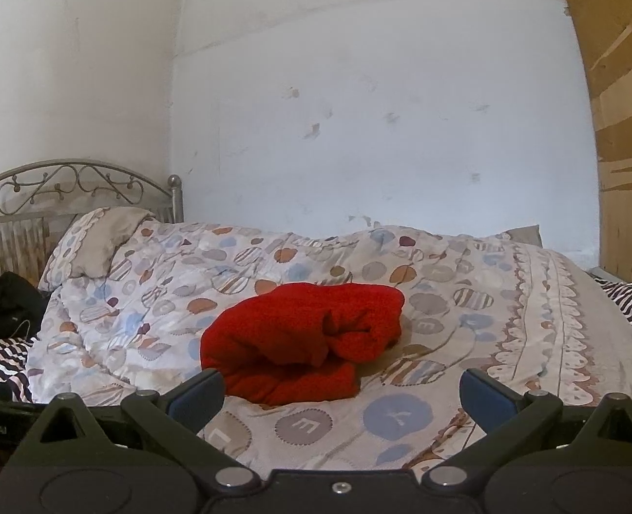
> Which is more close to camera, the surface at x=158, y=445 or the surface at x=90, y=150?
surface at x=158, y=445
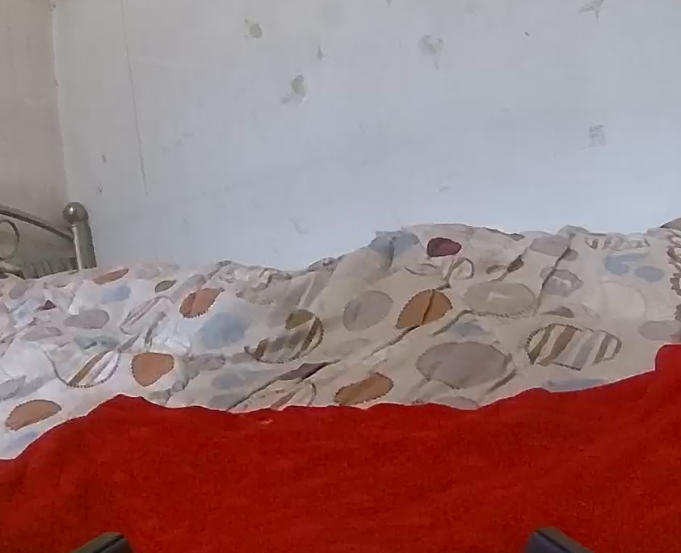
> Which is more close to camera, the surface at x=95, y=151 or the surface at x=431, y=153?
surface at x=431, y=153
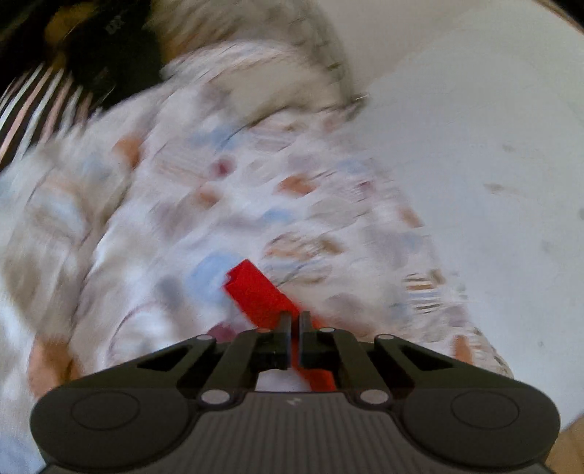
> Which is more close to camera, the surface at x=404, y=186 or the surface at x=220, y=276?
surface at x=220, y=276
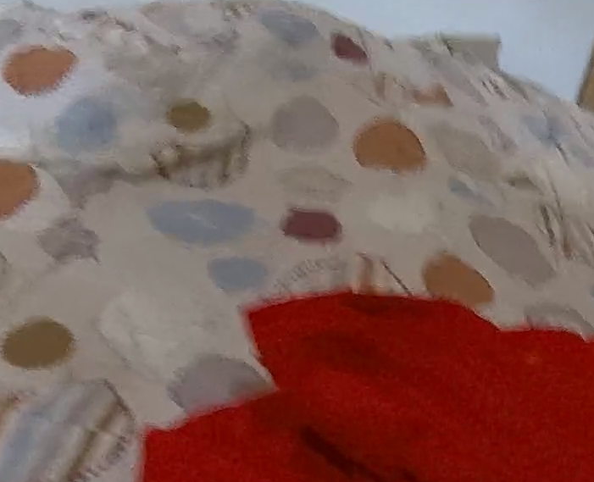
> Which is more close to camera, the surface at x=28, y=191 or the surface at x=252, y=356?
surface at x=252, y=356
